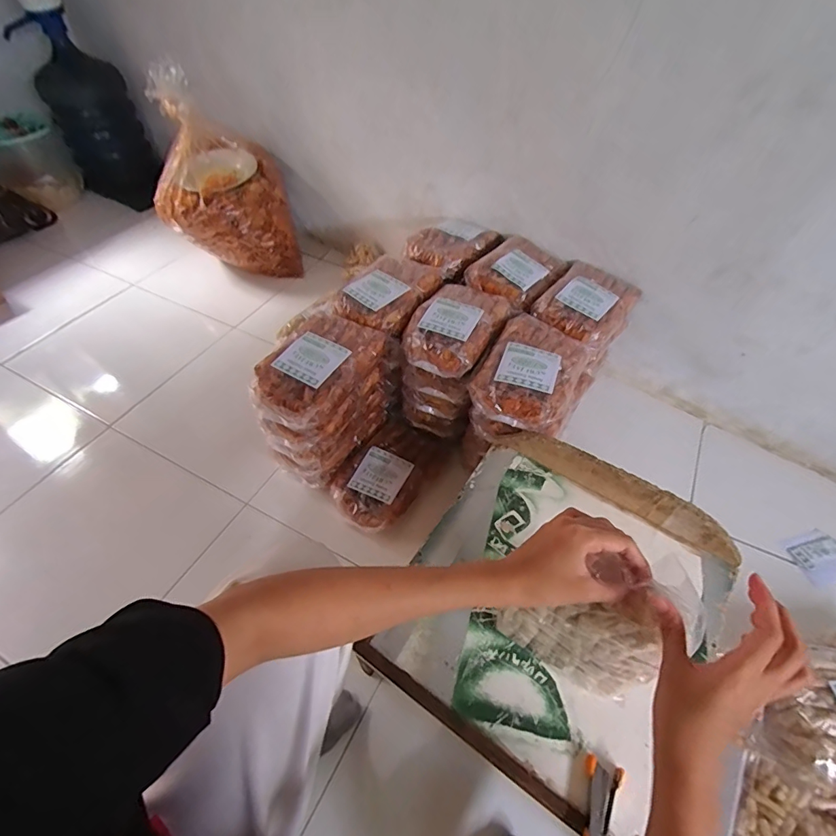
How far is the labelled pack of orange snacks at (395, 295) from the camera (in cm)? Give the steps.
Opposite edges: (334, 308), (444, 278)
Actual span: about 23.3 cm
Span in the image = sqrt((444 - 334)^2 + (308 - 278)^2) = 114 px
Focal length: about 450 px
Depth = focal length * actual span / span in the image = 450 * 23.3 / 114 = 92.0 cm
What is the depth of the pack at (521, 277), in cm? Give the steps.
Opposite edges: (463, 279), (567, 265)
Actual span: about 22.8 cm
Span in the image = sqrt((567 - 463)^2 + (279 - 265)^2) = 105 px
Depth = focal length * actual span / span in the image = 450 * 22.8 / 105 = 97.7 cm
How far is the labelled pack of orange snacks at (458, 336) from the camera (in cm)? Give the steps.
Opposite edges: (480, 291), (420, 368)
Actual span: about 18.8 cm
Span in the image = sqrt((480 - 420)^2 + (368 - 291)^2) = 98 px
Depth = focal length * actual span / span in the image = 450 * 18.8 / 98 = 86.3 cm
